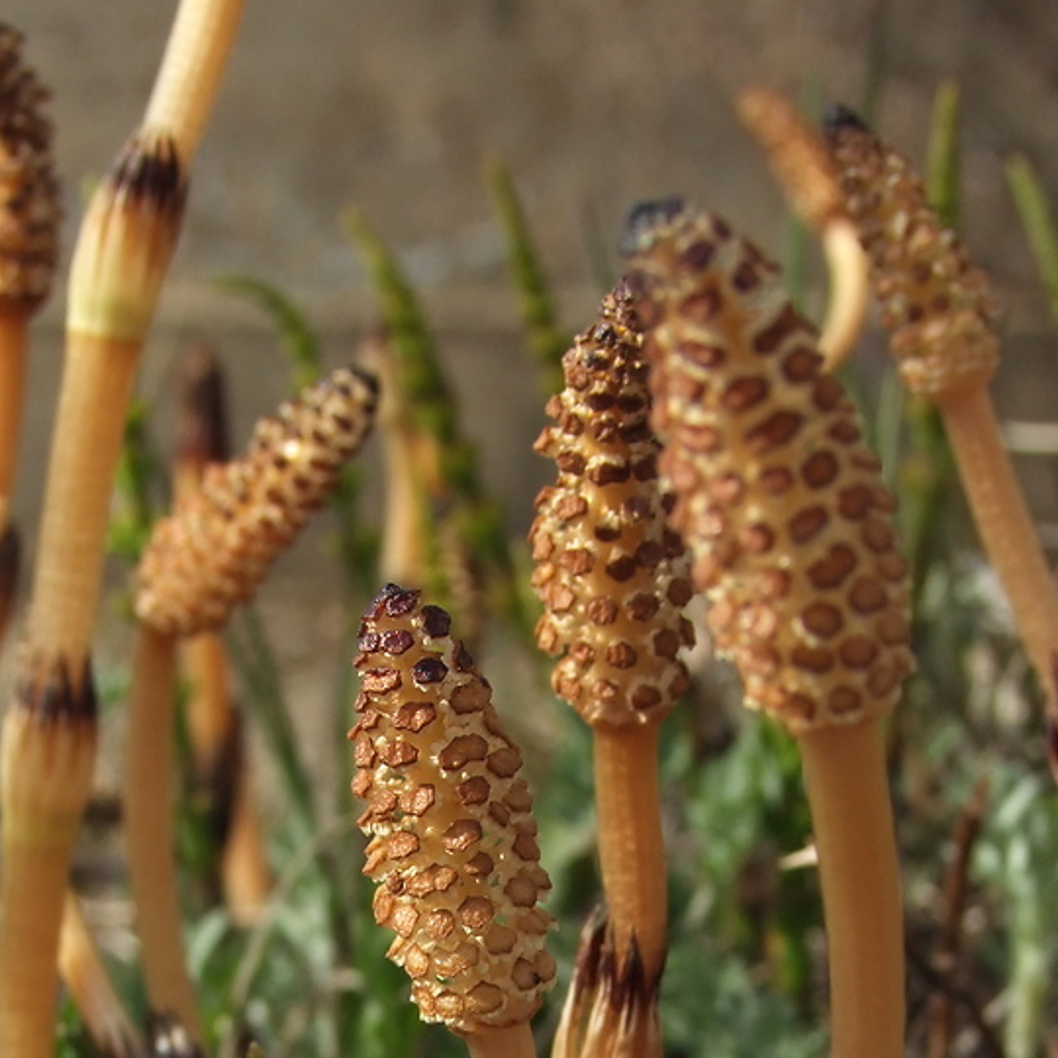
Comparing the brown spore cone located at (770, 480) with the equisetum arvense plant located at (594, 1057), the nearer to the camera is the brown spore cone.
To fit around the brown spore cone located at (770, 480), the fingers should spread 10 mm.
Judging from the image, the brown spore cone located at (770, 480) is about 29 mm long.
Taking depth into account, the brown spore cone located at (770, 480) and the equisetum arvense plant located at (594, 1057) are 53 mm apart.
